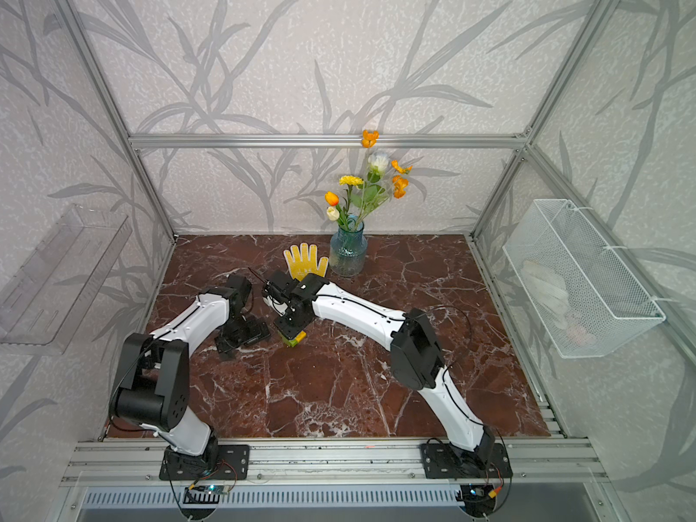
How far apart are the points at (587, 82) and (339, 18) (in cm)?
62.4
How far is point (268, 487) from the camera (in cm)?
72.8
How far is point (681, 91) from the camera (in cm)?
59.2
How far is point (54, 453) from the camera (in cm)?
71.8
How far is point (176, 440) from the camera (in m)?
0.549
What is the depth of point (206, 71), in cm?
83.6
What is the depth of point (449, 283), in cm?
109.4
